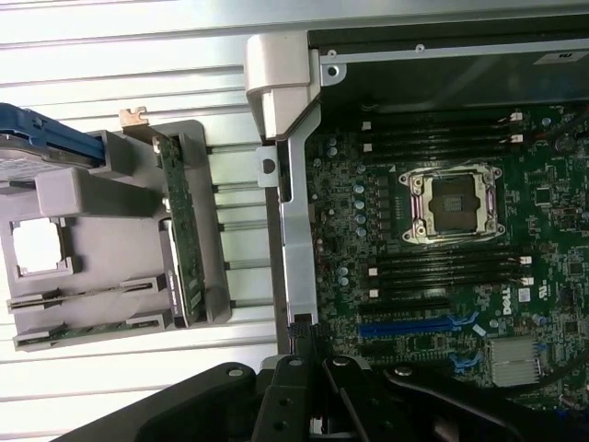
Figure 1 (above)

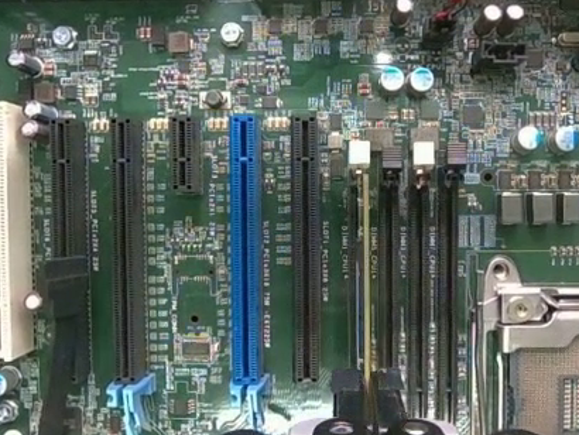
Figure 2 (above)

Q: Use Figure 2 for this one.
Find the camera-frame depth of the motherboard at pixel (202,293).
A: The camera is separated from the motherboard at pixel (202,293) by 200 mm.
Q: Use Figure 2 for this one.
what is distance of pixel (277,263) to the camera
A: From the lens, pixel (277,263) is about 196 mm away.
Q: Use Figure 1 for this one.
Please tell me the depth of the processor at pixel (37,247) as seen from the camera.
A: The distance from the camera to the processor at pixel (37,247) is 348 mm.
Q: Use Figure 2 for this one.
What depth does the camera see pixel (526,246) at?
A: Seen from the camera, pixel (526,246) lies at a depth of 187 mm.
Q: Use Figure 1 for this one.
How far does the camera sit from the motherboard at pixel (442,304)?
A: The camera is separated from the motherboard at pixel (442,304) by 355 mm.
